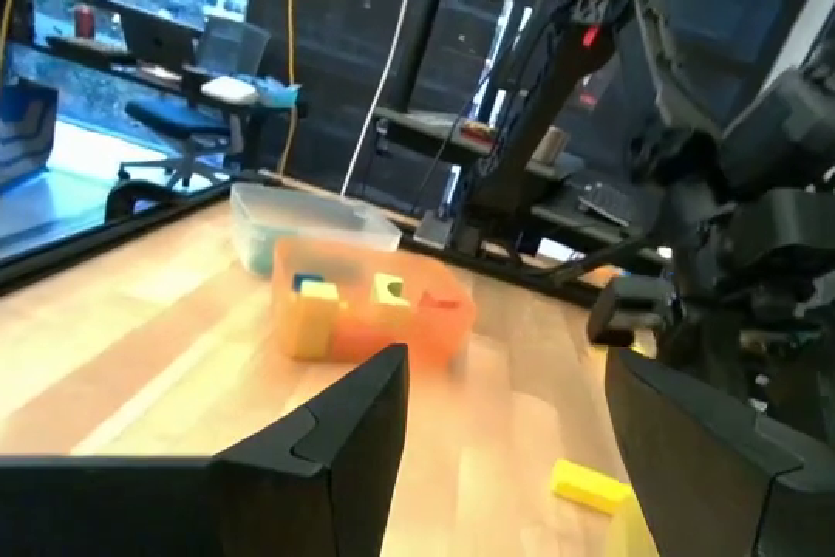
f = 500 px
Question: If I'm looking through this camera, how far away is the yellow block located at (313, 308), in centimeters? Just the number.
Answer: 42.3

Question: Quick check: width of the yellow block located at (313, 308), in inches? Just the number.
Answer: 1.6

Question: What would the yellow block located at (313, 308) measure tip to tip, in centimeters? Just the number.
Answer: 6.8

